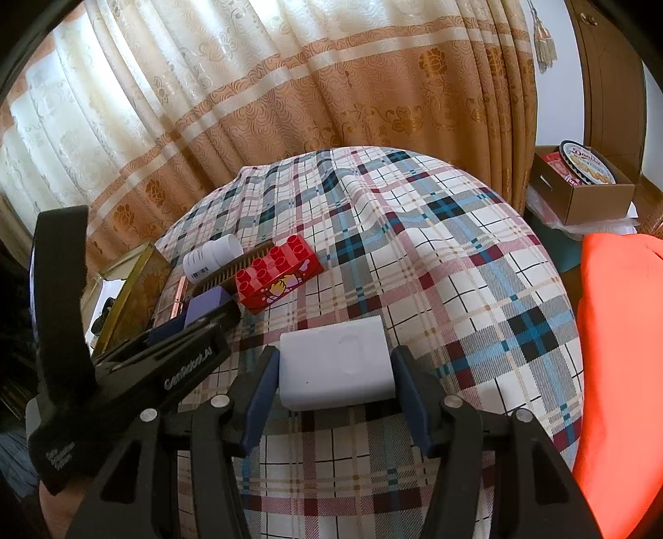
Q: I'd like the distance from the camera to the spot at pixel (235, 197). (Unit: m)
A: Approx. 0.339 m.
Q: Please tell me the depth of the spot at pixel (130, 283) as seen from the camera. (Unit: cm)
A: Approx. 22.2 cm.
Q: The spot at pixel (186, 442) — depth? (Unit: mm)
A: Approx. 61 mm.
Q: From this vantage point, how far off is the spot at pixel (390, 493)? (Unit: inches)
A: Approx. 3.0 in.
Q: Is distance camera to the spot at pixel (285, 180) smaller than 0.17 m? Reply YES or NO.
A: NO.
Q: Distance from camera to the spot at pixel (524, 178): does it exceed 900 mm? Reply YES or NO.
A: NO.
